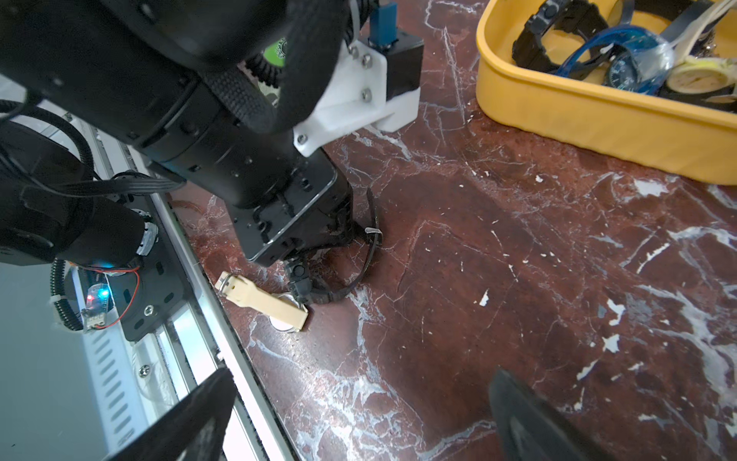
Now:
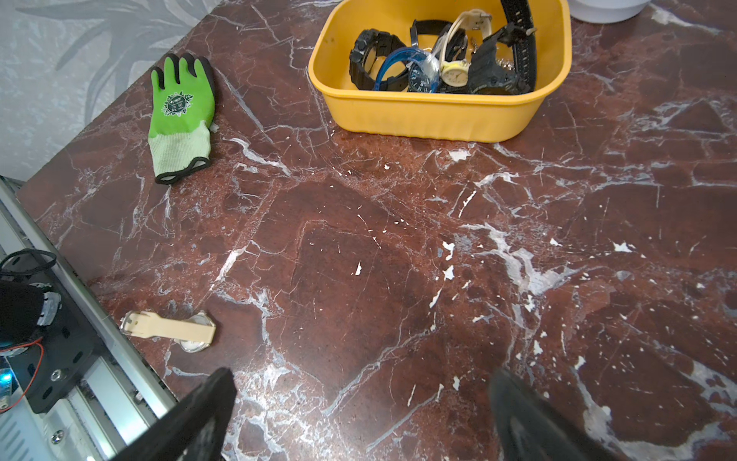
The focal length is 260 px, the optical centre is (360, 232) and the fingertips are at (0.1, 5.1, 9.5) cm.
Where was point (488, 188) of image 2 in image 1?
[690, 244]
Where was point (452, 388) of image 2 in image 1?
out of view
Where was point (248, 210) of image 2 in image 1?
[356, 189]
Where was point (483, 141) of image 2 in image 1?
[692, 178]
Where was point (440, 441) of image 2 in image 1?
out of view
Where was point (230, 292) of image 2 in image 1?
[325, 277]
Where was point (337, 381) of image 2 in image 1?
[441, 425]
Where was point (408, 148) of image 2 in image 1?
[573, 162]
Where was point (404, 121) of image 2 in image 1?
[589, 126]
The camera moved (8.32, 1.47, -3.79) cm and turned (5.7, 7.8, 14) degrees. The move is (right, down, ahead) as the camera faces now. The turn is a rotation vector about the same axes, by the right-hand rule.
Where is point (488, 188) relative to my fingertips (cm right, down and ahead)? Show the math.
Match in image 1: (690, 244)
Lens distortion: small
With the camera's turn undone = (690, 244) rotated by (-5.7, -7.8, -14) degrees = (607, 201)
Disparity in x = 607 − 488 = 119 px
Pixels from centre = 607 − 360 = 247 px
Depth = (focal length × move right − pixels from centre × move ahead) ÷ disparity = (260 × 8.32 − 247 × (-3.79)) ÷ 119 = (2163.2 − (-936.13)) ÷ 119 = 3099.33 ÷ 119 = 26.0 cm
Right of the camera ≈ 12.9 cm
Down from the camera ≈ -4.1 cm
Offset = (right, down, depth) − fingertips = (12.9, -4.1, 26.0) − (0.1, 5.1, 9.5) = (12.8, -9.2, 16.5) cm
Between the fingers? no
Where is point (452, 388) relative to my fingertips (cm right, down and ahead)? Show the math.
Match in image 1: out of view, so can't triangulate
Estimated depth ≈ 20.1 cm
Right of the camera ≈ 7.2 cm
Down from the camera ≈ 11.3 cm
Offset = (right, down, depth) − fingertips = (7.2, 11.3, 20.1) − (0.1, 5.1, 9.5) = (7.1, 6.2, 10.6) cm
Between the fingers? no
